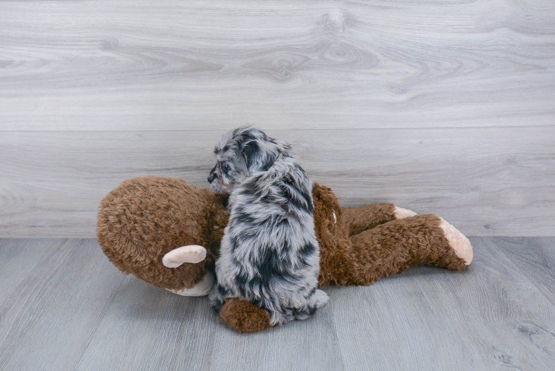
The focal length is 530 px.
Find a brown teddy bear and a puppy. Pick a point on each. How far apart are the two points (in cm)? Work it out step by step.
Brown teddy bear: pixel (204, 221), depth ≈ 76.2 cm
Puppy: pixel (265, 229), depth ≈ 69.2 cm
Difference in the image plane ≈ 9.0 cm
Depth difference = 76.2 - 69.2 = 7.0 cm
Total distance = sqrt(difference in the image plane^2 + depth difference^2) = sqrt(9.0^2 + 7.0^2) = 11.4 cm
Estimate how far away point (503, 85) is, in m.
0.88
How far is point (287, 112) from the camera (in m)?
0.88
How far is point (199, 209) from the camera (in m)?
0.76
